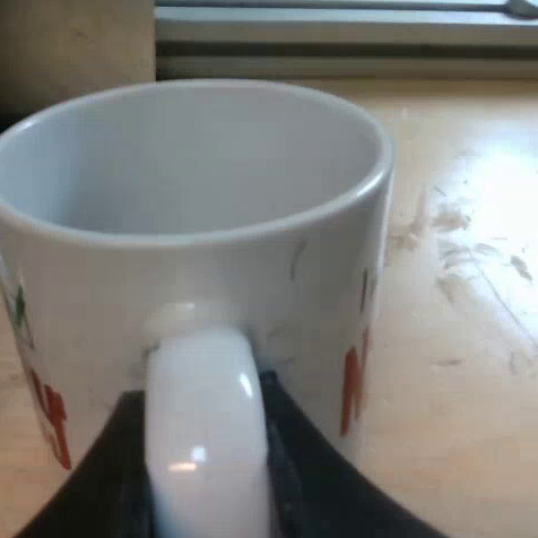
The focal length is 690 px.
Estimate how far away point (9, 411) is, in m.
0.217
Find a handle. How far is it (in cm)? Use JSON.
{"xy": [205, 410], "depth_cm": 9.3}
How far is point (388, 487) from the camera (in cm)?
20.6
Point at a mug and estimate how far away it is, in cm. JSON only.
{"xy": [157, 266], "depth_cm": 10.5}
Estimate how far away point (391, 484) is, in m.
0.207
